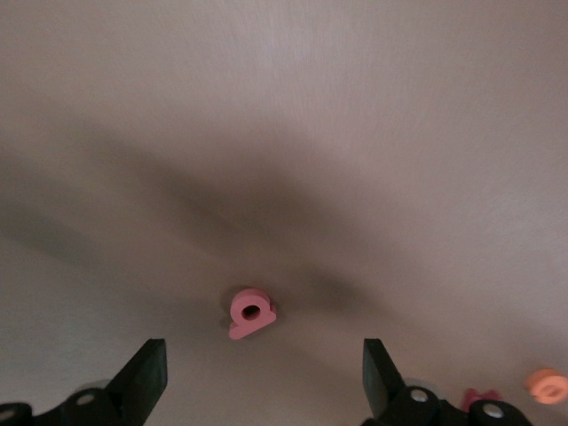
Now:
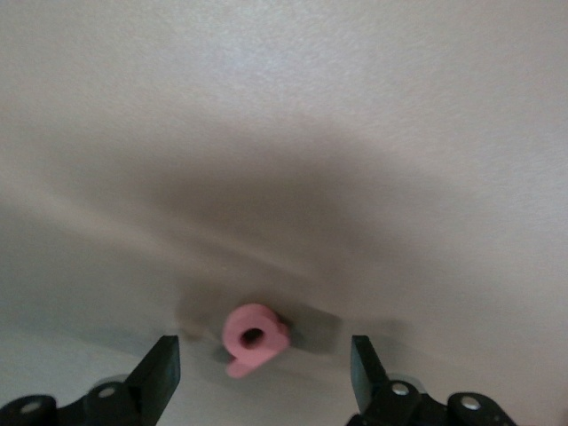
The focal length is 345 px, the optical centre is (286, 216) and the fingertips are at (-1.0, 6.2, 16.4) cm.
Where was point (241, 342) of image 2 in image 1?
[241, 314]
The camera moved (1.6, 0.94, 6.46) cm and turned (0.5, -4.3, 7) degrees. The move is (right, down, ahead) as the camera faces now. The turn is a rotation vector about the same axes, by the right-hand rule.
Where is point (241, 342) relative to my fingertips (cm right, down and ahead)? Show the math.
In image 1: (241, 314)
Lens distortion: small
Corrected for the turn = (241, 314) rotated by (-0.5, 4.3, -7) degrees = (279, 320)
Disparity in x = 279 − 241 = 38 px
Pixels from centre = 279 − 286 = -7 px
Depth = (focal length × move right − pixels from centre × move ahead) ÷ disparity = (345 × 1.6 − (-7) × 6.46) ÷ 38 = (552 − (-45.22)) ÷ 38 = 597.22 ÷ 38 = 15.7 cm
Right of the camera = (x − centre x) × depth ÷ focal length = (241 − 286) × 15.7 ÷ 345 = -2.0 cm
Down from the camera = (y − centre y) × depth ÷ focal length = (342 − 216) × 15.7 ÷ 345 = 5.7 cm
Offset = (right, down, depth) − fingertips = (-2.0, 5.7, 15.7) − (-1.0, 6.2, 16.4) = (-1.0, -0.5, -0.7) cm
Between the fingers? yes
